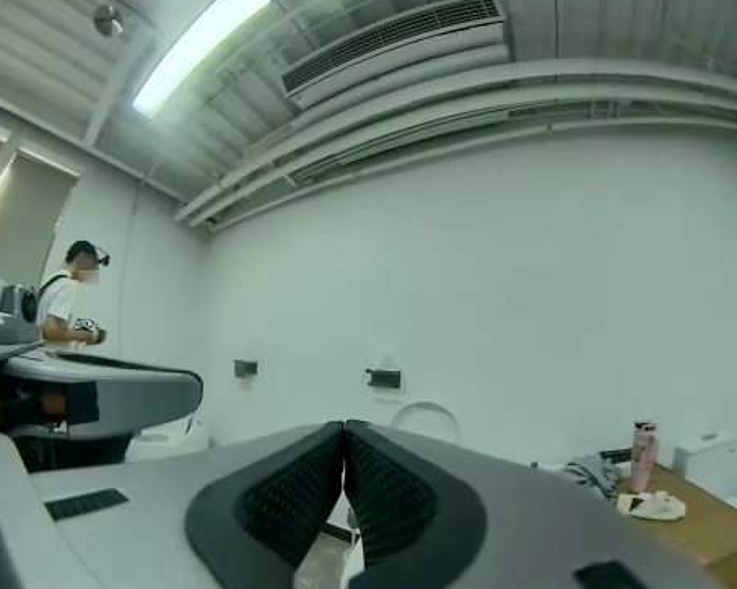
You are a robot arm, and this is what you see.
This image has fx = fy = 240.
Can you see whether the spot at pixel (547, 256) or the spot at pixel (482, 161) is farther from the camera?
The spot at pixel (482, 161).
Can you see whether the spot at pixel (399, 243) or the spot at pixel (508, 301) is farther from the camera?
The spot at pixel (399, 243).
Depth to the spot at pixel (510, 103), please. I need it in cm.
~113.4 cm.
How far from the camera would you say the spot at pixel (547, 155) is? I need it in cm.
~128.5 cm.
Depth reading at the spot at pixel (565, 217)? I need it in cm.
~115.7 cm.
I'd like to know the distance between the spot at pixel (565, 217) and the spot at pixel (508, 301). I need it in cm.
~60.5 cm.
